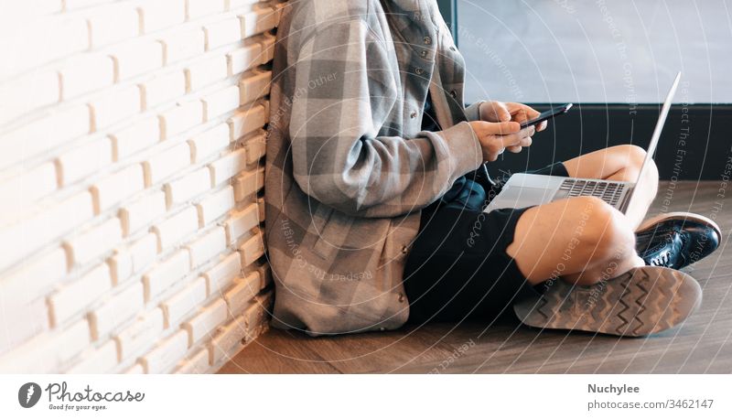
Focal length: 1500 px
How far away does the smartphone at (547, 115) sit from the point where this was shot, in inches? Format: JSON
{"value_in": 90.2}
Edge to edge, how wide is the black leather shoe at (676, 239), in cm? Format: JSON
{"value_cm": 9.3}
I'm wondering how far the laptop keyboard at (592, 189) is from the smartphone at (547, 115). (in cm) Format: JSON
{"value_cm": 21.9}
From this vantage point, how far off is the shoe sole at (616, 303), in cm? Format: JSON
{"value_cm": 224.2}
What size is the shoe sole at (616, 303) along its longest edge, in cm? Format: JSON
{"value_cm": 27.5}
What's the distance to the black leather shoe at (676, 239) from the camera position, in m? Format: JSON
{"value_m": 2.452}
